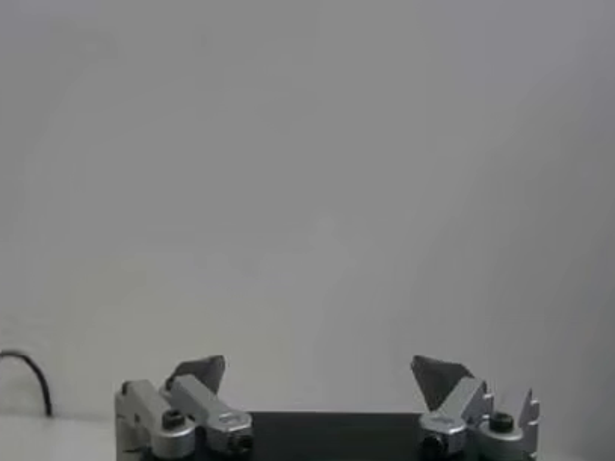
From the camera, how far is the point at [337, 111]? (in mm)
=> Roughly 574 mm from the viewpoint.
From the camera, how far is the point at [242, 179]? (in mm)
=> Roughly 583 mm from the viewpoint.
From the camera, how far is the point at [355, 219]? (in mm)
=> Roughly 579 mm from the viewpoint.
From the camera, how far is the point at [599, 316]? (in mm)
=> Roughly 573 mm from the viewpoint.
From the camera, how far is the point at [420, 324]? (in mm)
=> Roughly 581 mm from the viewpoint.
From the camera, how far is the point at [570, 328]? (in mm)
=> Roughly 575 mm from the viewpoint.
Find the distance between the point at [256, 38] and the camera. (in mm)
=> About 576 mm from the camera.
